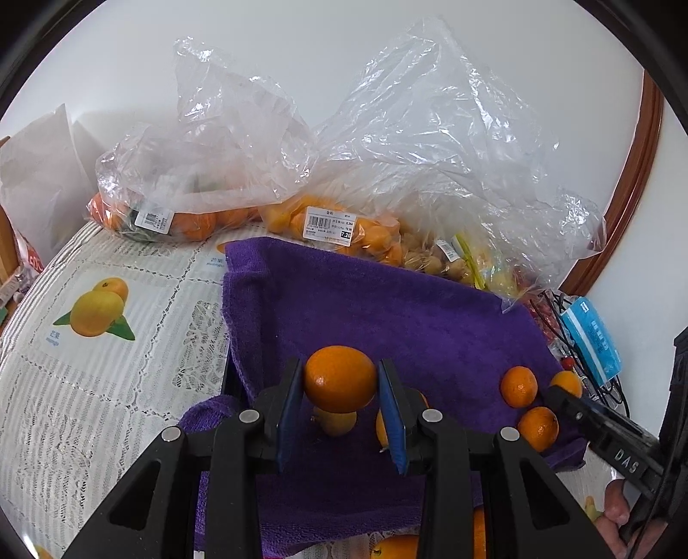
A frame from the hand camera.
Question: From where this photo was taken, how far away is the spot at (298, 219), in centimeters? Format: JSON
Answer: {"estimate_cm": 28.4}

Question: Which of the spot at (131, 382) and the spot at (290, 232) is at the greater distance from the camera? Format: JSON
Answer: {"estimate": "spot at (290, 232)"}

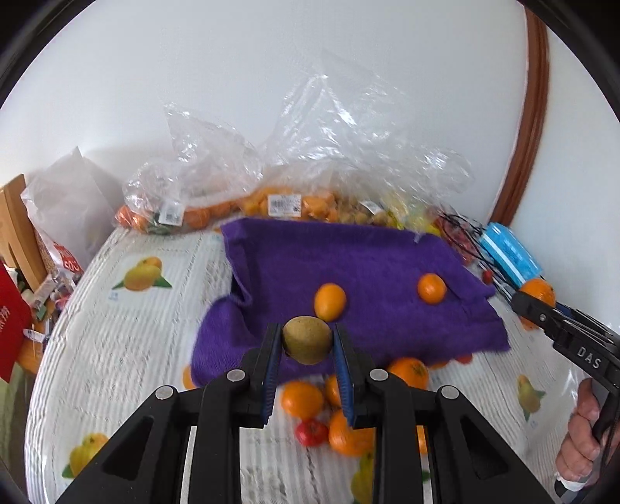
Question: From where this photo was taken, how far away is the spot at (417, 264), in centimeters? Format: JSON
Answer: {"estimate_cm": 35.5}

Question: Which of the spot at (458, 368) and the spot at (163, 203) is at the greater distance from the camera? Format: JSON
Answer: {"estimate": "spot at (163, 203)"}

